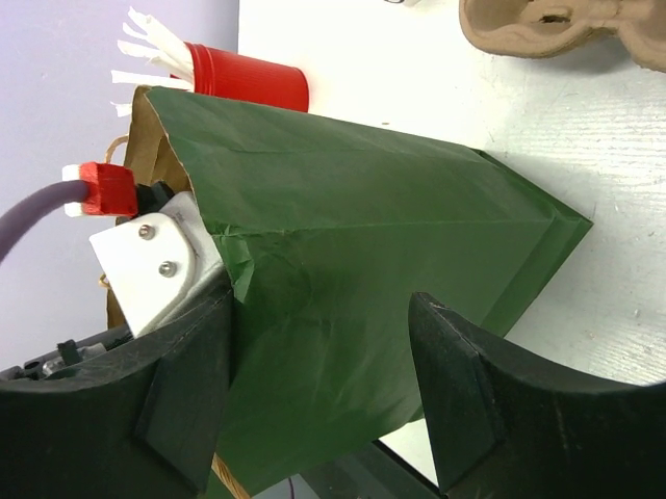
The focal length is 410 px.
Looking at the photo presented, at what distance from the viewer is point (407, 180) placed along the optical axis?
0.211 m

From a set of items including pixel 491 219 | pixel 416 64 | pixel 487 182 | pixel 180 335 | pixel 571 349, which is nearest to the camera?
pixel 180 335

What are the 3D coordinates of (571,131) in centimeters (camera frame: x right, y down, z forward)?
(16.9, -8.2, 28.4)

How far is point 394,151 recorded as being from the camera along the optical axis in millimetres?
237

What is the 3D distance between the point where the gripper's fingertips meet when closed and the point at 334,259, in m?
0.016

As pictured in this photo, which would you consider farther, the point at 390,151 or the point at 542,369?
the point at 390,151

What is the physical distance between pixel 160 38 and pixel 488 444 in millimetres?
509

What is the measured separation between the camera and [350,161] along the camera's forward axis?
0.201 meters

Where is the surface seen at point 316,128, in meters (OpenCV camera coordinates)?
(-0.007, -0.063, 0.217)

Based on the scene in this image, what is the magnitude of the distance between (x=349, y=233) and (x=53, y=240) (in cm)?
67.9

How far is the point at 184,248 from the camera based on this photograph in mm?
140

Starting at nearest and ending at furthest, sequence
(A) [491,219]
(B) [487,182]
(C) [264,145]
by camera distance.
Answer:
(C) [264,145] → (A) [491,219] → (B) [487,182]

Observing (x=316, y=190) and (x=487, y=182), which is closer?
(x=316, y=190)

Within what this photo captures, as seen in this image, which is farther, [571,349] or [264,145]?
[571,349]

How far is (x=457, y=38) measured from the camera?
0.356 meters

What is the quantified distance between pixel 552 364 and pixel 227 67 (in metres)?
0.494

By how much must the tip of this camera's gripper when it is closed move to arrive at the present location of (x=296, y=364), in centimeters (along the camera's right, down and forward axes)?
(-1.1, 2.8, 1.4)

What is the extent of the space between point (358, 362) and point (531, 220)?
0.135 metres

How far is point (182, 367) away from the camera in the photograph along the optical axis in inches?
3.64

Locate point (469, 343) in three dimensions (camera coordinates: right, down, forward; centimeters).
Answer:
(3.2, 2.2, 9.3)

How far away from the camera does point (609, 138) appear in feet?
0.872

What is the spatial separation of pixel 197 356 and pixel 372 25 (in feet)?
1.442

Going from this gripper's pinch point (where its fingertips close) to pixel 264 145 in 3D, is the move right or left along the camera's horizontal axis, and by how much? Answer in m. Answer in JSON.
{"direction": "left", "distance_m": 0.026}

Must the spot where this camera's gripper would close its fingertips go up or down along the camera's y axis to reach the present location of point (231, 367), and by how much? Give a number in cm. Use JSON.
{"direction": "down", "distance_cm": 2.2}

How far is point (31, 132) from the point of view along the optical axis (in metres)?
0.614

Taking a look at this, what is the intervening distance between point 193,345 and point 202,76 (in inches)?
17.22

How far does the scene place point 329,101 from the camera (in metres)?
0.510
